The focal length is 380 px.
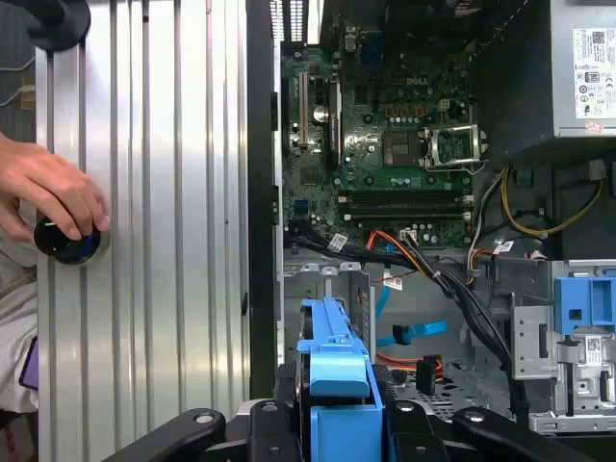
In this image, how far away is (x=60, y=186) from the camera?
40.1 cm

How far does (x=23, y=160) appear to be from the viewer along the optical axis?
1.307 ft

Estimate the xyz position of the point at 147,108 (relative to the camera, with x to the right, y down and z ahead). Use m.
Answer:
(-0.198, -0.159, 0.476)

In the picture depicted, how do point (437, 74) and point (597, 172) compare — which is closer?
point (597, 172)

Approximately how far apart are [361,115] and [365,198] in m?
0.103

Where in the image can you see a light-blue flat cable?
[414,332]

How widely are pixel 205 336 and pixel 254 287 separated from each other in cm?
21.1

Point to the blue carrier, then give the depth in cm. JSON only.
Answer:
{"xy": [332, 356], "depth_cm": 12.6}

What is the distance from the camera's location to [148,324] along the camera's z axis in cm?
47.2

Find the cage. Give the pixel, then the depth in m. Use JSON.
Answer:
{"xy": [358, 300], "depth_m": 0.350}

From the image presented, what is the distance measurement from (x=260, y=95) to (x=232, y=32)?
242mm

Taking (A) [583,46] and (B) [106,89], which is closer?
(A) [583,46]

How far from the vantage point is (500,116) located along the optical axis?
408 mm

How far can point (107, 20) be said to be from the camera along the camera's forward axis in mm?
477

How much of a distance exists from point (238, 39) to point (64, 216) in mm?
296

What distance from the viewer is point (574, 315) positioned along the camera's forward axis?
314 millimetres

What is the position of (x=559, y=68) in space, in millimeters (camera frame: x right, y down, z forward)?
(218, -143, 323)

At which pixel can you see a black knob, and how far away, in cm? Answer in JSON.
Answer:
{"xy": [63, 241], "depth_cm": 43.0}

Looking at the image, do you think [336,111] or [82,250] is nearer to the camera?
[336,111]

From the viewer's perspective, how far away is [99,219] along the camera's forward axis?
1.459 ft

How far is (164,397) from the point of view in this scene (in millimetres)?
471
